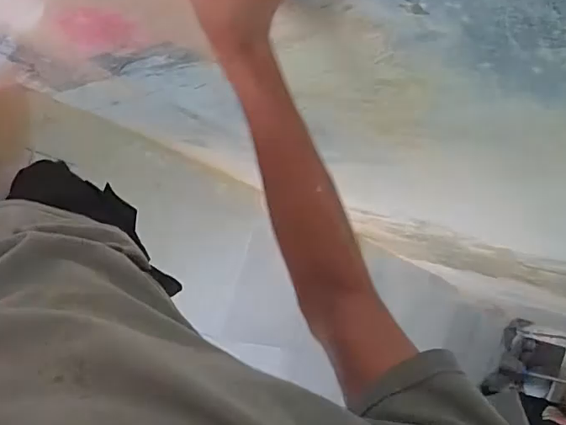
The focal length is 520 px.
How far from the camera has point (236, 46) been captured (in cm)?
42.2

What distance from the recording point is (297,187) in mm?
447

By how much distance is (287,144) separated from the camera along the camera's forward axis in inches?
17.45

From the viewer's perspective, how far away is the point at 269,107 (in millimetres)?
439

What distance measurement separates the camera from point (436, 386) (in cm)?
28.6
